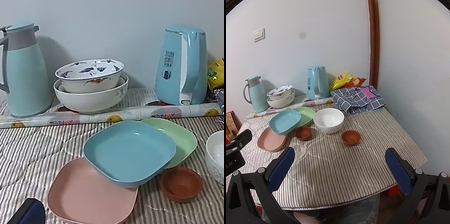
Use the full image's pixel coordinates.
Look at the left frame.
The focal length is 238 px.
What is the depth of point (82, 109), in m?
0.550
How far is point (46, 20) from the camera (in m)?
0.583
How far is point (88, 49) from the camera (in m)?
0.654
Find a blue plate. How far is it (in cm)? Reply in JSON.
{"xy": [129, 152], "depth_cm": 43.1}
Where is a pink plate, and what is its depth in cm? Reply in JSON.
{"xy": [90, 200], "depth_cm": 37.7}
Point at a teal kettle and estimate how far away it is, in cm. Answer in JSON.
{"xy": [183, 66], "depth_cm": 55.9}
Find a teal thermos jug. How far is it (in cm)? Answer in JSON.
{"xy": [23, 70], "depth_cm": 52.0}
